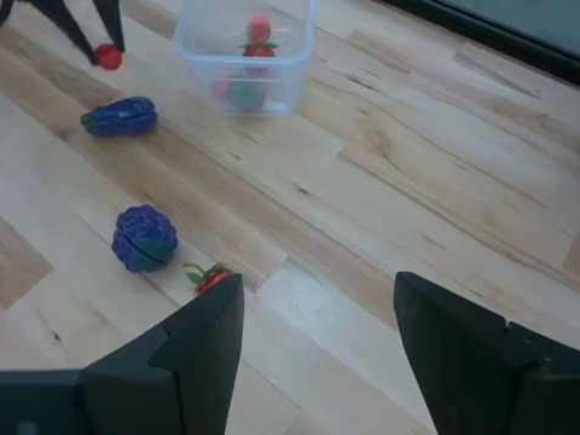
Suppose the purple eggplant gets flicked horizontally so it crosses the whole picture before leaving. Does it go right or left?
Right
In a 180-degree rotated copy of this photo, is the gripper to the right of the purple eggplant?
No
